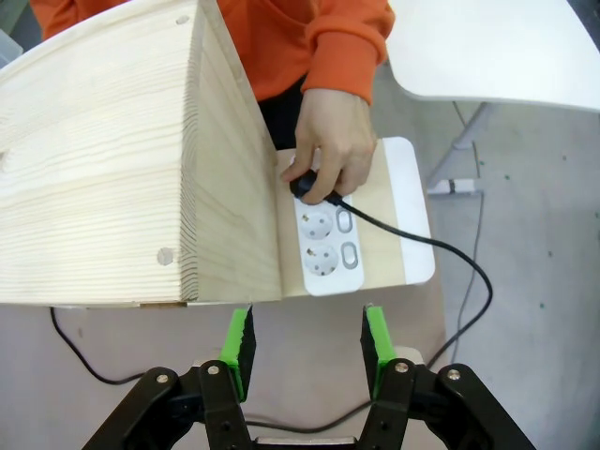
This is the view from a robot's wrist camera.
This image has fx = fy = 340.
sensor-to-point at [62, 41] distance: 7.1 inches
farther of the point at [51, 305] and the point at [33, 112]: the point at [33, 112]
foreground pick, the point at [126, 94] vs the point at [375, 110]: the point at [126, 94]
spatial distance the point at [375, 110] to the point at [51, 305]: 62.9 inches
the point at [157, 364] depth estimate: 18.5 inches
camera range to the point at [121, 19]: 6.9 inches
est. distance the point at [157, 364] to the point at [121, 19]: 18.4 inches
